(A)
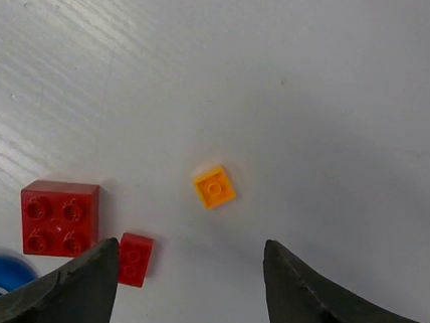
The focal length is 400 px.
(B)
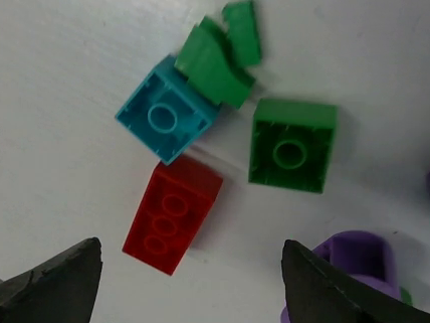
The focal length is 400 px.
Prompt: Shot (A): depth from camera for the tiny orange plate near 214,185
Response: Approx. 0.192 m

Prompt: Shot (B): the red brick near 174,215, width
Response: Approx. 0.032 m

